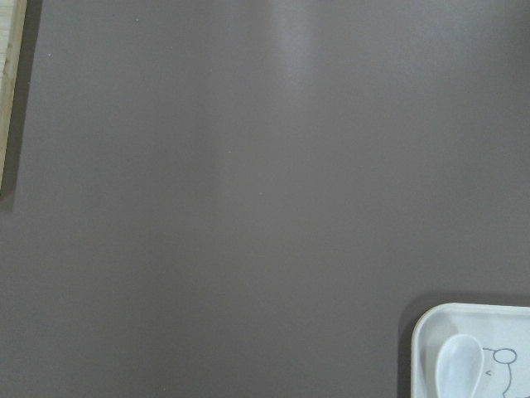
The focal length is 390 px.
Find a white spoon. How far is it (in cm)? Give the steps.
Position in the image: (460, 356)
Opposite edges: (436, 366), (482, 366)
Apparent span = 482 - 436 = 46 px
True span ~ 3.5 cm
Distance from the camera = focal length * true span / apparent span = 390 * 3.5 / 46 = 29.7 cm
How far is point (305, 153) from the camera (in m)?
0.337
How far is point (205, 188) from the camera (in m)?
0.334
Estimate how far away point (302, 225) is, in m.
0.329
